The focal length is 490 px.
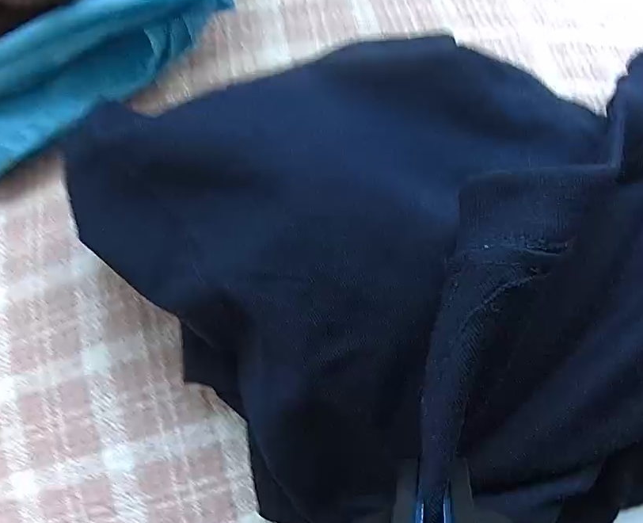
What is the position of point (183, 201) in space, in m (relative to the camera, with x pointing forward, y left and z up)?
(0.147, 0.043, 0.019)

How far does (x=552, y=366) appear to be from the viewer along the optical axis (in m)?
0.127

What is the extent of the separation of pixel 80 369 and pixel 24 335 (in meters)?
0.032

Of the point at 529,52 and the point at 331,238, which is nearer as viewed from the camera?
the point at 331,238

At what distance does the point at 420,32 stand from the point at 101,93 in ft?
0.483

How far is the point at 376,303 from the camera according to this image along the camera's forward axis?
138mm

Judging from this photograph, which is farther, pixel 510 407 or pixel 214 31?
pixel 214 31

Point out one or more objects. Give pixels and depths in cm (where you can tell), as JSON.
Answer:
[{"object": "checked blanket", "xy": [6, 402]}, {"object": "navy blue garment", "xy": [324, 202], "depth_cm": 14.3}]

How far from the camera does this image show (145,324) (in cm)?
17.5

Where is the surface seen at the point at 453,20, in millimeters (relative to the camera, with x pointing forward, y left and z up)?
(219, -58, 123)

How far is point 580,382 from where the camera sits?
0.410 feet

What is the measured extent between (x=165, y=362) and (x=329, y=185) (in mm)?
87

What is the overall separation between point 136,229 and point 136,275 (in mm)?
14

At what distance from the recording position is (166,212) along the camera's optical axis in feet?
0.485

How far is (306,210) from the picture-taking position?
0.143 meters

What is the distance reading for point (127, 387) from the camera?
16.6 centimetres

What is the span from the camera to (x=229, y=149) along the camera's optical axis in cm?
14.3
